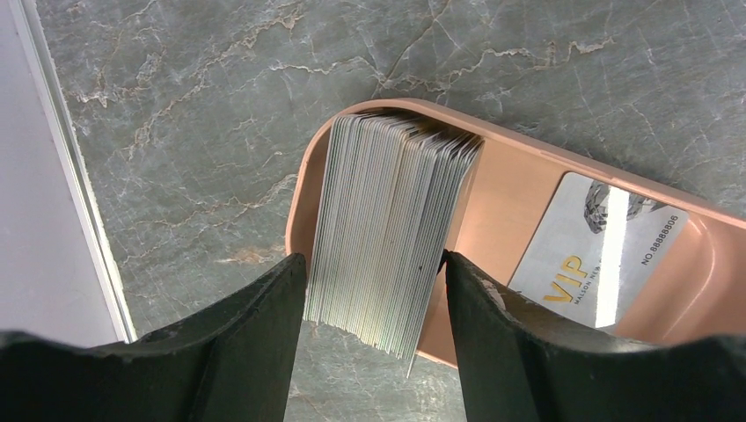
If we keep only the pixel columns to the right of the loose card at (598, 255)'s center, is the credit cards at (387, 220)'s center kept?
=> no
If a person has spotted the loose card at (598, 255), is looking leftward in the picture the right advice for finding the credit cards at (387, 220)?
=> yes
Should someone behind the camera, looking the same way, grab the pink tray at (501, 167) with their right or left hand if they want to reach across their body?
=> left
